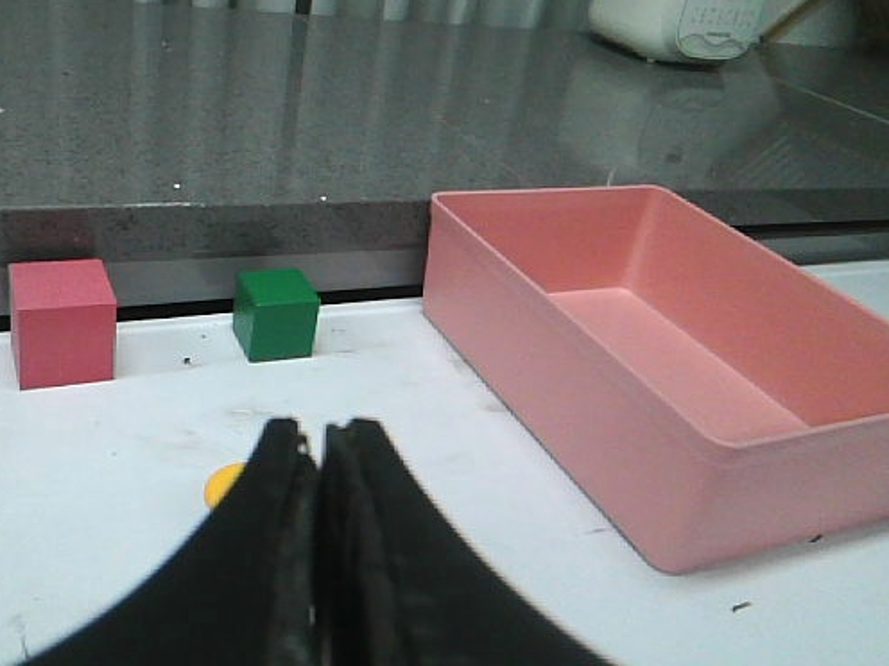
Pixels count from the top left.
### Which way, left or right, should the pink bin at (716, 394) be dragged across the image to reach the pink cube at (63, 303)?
left

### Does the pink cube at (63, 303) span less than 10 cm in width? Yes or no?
Yes.

